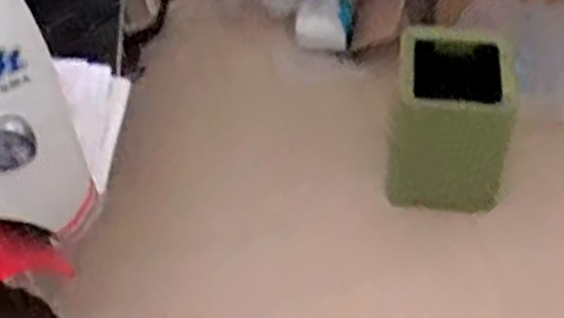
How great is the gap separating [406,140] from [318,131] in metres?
0.406

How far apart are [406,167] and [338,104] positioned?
0.364m

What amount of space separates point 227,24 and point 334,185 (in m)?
0.508

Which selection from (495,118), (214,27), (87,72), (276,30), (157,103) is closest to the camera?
(87,72)

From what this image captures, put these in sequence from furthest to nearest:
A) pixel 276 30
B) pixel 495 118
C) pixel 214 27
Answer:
pixel 214 27 → pixel 276 30 → pixel 495 118

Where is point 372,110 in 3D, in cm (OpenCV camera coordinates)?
(23.1, -12.4, 191.9)

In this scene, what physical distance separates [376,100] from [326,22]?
0.231 metres

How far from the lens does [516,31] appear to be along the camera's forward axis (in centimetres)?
170.5

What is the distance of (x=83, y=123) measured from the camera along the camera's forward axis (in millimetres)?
1253

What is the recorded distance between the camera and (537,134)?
189.4 centimetres

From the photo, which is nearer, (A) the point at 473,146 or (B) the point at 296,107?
(A) the point at 473,146

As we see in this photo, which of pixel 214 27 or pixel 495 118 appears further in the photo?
pixel 214 27

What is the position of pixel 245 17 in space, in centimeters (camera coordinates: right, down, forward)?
(-9.4, -36.5, 194.3)

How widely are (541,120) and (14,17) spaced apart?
1372mm

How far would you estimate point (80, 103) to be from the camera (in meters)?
1.252

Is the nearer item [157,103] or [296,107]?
[157,103]

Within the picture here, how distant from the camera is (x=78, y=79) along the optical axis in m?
1.273

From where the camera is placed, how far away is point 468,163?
156.0 centimetres

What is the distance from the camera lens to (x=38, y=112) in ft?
2.978

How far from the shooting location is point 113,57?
151.3 cm

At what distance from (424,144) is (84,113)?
70.8cm

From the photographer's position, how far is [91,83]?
1.278 m

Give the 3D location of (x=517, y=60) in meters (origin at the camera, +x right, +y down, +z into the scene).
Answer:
(0.557, -0.232, 1.774)
